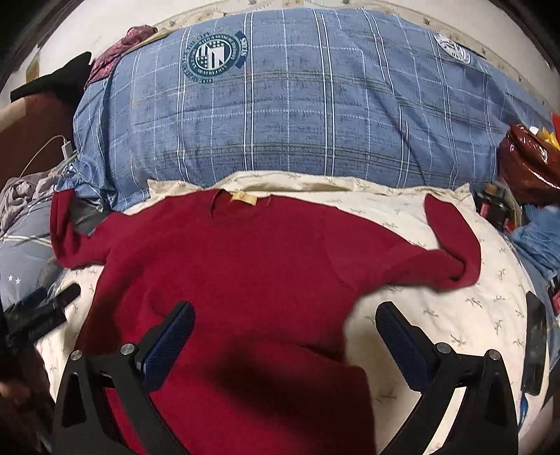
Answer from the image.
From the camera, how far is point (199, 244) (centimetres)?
27.7 centimetres from the camera.

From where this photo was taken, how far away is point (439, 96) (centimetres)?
30.1 centimetres, roughly.

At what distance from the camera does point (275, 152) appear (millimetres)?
Roughly 392 millimetres from the viewpoint.

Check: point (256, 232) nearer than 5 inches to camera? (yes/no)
No.

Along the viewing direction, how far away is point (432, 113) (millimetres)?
Estimated at 319 millimetres.

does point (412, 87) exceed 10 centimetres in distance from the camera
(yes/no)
Yes.

